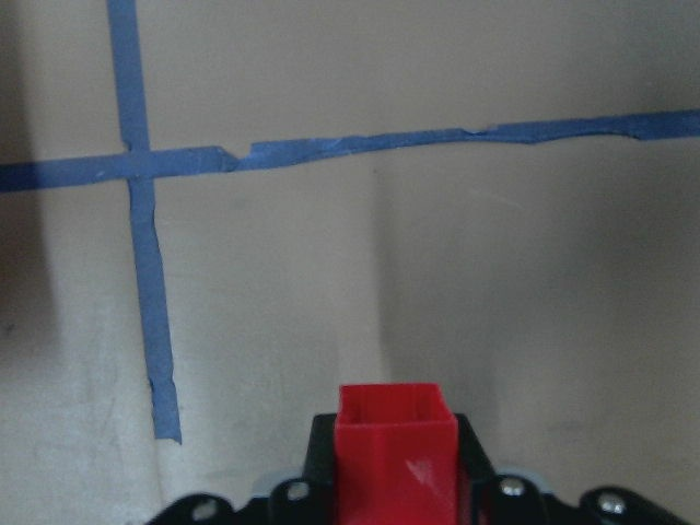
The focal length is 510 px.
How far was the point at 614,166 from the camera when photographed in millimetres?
186

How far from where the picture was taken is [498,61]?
0.599ft

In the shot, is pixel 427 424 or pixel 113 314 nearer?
pixel 427 424

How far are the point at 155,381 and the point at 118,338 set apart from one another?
0.021 meters

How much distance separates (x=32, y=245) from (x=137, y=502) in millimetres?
107

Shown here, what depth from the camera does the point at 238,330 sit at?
19.1cm

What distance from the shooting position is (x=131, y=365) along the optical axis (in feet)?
0.629

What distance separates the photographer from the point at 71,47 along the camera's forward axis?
181 mm

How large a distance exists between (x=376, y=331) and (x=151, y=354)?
86 mm

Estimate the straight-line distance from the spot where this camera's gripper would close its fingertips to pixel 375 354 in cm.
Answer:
4.0

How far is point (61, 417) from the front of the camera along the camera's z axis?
193 millimetres

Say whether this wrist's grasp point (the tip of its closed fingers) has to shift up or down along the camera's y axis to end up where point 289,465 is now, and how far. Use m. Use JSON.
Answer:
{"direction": "down", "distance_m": 0.020}

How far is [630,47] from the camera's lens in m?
0.182

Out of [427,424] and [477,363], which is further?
[477,363]

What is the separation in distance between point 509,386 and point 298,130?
12.5 centimetres

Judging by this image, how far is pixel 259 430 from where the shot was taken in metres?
0.194

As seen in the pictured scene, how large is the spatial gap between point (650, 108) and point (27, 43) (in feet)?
0.745

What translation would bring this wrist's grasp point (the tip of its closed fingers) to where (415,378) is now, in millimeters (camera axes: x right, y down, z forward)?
(11, -14, 33)

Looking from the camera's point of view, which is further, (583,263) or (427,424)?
(583,263)

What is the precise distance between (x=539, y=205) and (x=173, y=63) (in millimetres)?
143

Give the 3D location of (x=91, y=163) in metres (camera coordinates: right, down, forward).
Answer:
(-0.097, -0.035, 0.185)

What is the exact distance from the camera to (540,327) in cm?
19.1

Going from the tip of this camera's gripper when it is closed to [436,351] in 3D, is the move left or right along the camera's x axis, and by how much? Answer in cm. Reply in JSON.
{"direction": "right", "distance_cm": 2.0}

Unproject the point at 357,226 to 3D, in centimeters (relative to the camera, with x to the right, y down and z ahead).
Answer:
(0.0, -1.2, 18.8)

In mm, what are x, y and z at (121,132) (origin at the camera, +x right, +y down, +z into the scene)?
(-86, -46, 184)
